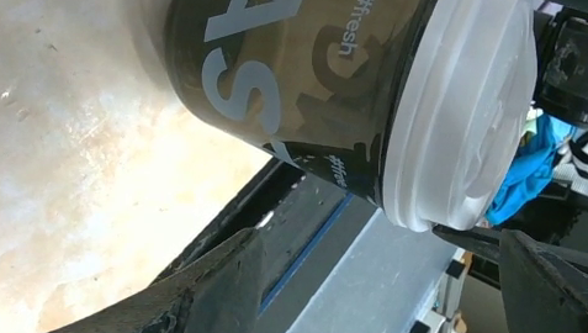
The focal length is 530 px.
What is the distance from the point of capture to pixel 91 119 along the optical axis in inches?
7.42

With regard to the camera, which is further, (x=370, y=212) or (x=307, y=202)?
(x=370, y=212)

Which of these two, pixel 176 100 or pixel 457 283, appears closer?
pixel 176 100

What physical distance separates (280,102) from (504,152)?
7.5 cm

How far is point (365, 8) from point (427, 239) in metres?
0.527

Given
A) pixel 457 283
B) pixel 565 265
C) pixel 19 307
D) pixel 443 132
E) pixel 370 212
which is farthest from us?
pixel 457 283

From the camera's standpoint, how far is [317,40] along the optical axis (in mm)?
149

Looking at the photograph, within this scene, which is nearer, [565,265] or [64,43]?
[565,265]

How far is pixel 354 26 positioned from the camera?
142mm

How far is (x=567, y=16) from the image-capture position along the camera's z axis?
15.65 inches

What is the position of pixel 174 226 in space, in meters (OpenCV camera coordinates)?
(-0.051, 0.026, 0.246)

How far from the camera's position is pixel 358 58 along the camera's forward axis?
0.459ft

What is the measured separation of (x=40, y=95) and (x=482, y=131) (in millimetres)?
130

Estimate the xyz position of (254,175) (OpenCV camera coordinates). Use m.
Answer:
(-0.019, 0.005, 0.282)

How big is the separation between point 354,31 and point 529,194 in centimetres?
85.0

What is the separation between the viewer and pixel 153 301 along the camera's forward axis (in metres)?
0.098

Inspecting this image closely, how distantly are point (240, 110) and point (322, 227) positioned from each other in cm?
21.0

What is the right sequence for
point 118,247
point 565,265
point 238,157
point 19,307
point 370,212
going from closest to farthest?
point 565,265 < point 19,307 < point 118,247 < point 238,157 < point 370,212

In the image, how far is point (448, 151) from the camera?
132 mm

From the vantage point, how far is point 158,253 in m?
0.245

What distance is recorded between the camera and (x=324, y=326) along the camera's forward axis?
44.7cm

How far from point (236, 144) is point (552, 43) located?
0.957ft

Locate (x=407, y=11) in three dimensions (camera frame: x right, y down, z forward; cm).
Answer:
(2.9, -3.9, 13.3)
